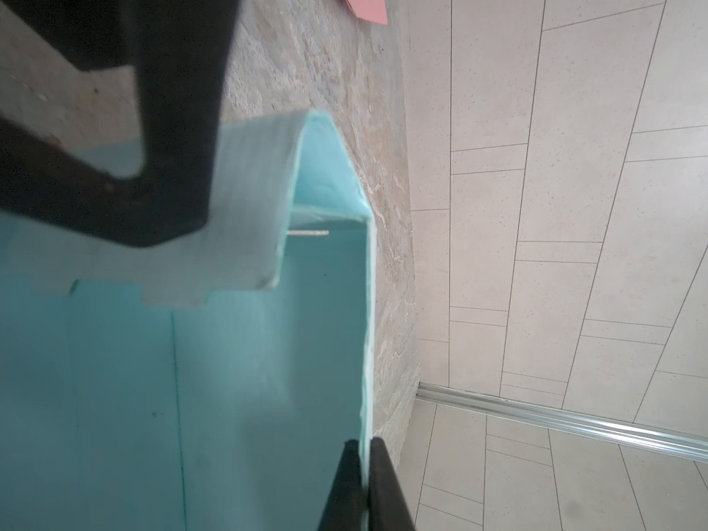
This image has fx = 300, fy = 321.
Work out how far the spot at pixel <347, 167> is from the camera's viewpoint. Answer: Approximately 3.1 in.
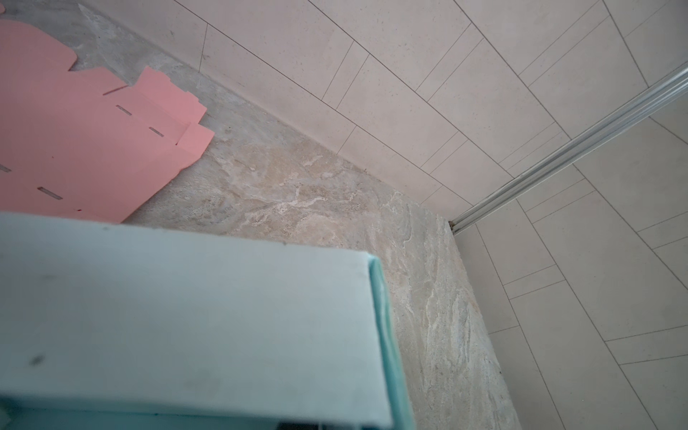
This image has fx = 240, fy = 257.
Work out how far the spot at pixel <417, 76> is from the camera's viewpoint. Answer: Approximately 19.5 in.
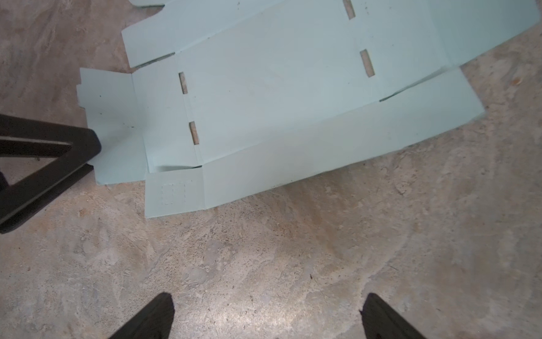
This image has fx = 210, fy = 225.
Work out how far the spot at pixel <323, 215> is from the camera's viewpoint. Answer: Approximately 6.0 in.
